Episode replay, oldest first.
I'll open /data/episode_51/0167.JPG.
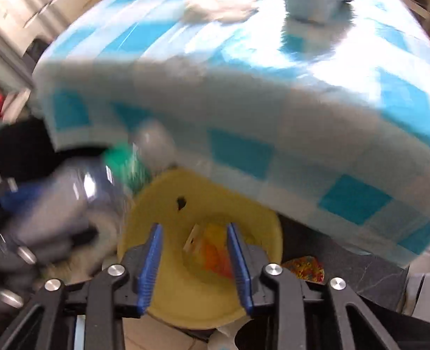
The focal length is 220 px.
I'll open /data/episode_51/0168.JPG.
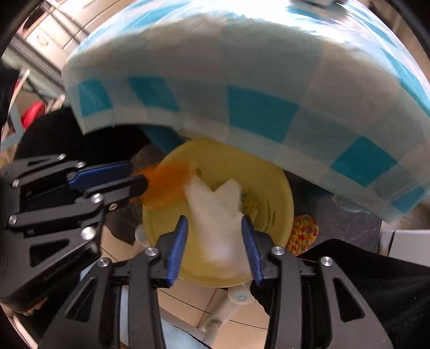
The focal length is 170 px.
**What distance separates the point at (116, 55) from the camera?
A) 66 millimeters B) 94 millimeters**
A)

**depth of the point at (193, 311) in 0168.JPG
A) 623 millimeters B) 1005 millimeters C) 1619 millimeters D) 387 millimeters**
D)

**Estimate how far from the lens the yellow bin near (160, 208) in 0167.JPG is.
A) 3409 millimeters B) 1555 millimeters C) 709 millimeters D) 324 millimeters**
D)

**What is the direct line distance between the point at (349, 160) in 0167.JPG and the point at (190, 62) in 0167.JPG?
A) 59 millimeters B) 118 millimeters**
B)

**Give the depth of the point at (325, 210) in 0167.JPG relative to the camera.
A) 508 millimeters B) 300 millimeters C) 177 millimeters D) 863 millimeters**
C)

